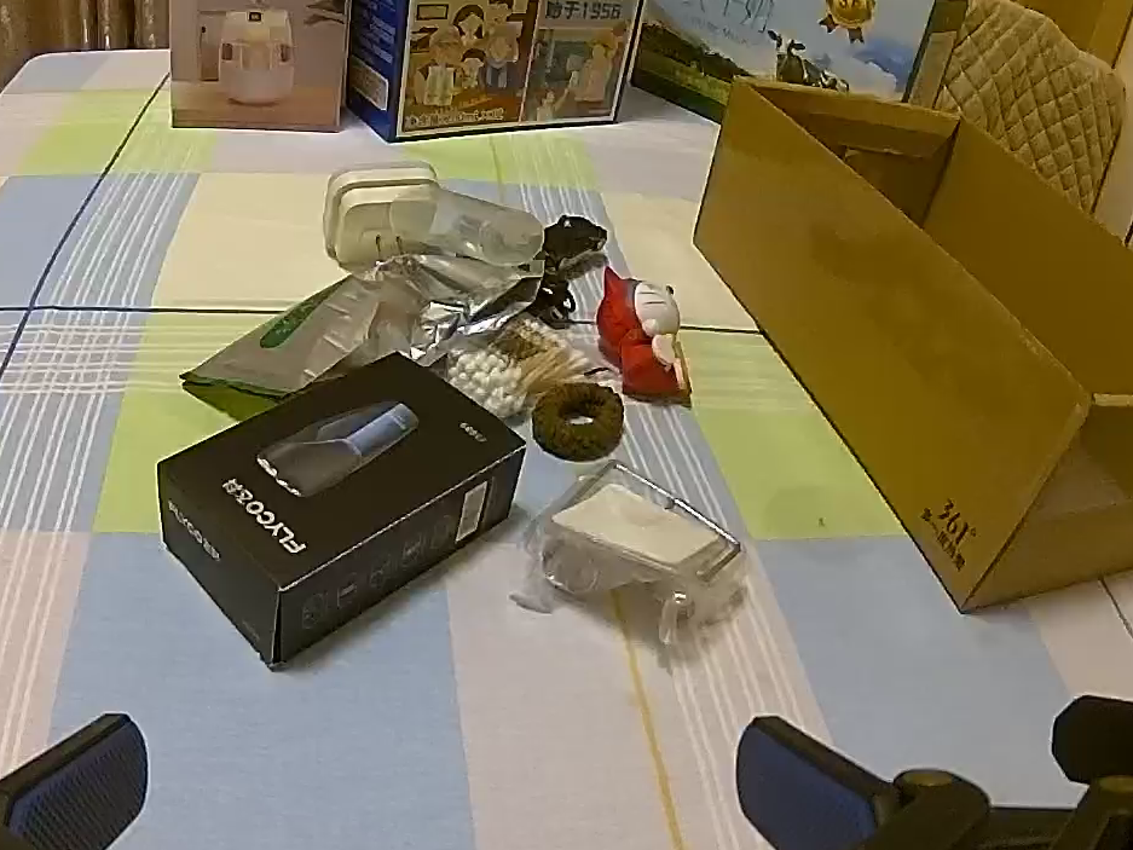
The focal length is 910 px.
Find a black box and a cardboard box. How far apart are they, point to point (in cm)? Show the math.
Black box: pixel (342, 502), depth ~ 32.4 cm
Cardboard box: pixel (988, 368), depth ~ 34.0 cm
Offset in the image plane ~ 28.0 cm
Depth offset = 34.0 - 32.4 = 1.6 cm
Total distance = sqrt(offset in the image plane**2 + depth offset**2) = sqrt(28.0**2 + 1.6**2) = 28.0 cm
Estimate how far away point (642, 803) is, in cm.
29.8
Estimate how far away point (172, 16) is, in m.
0.572
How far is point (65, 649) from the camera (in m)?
0.316
